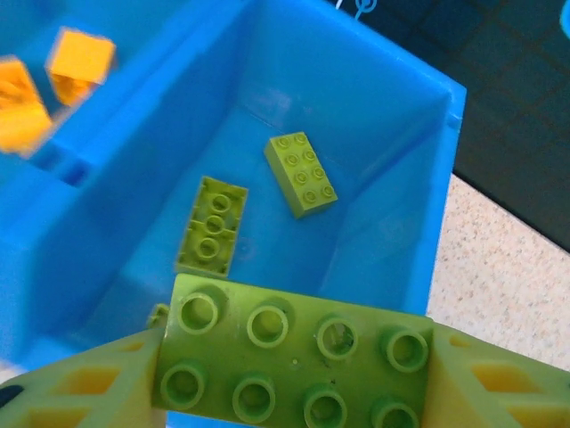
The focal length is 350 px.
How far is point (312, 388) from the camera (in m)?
0.076
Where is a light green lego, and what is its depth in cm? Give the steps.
Pixel: (305, 186)
Opposite edges: (281, 136), (317, 211)
Apparent size = sqrt((317 - 281)^2 + (211 - 136)^2) = 83 px
Physical size: about 6.4 cm
Depth = focal length * physical size / apparent size = 350 * 6.4 / 83 = 27.0 cm
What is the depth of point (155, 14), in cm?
24.9
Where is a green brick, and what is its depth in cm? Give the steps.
Pixel: (252, 354)
Opposite edges: (164, 338), (426, 387)
Apparent size = sqrt((426 - 164)^2 + (387 - 338)^2) = 267 px
Physical size: about 6.1 cm
Depth = focal length * physical size / apparent size = 350 * 6.1 / 267 = 8.0 cm
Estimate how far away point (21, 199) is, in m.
0.113
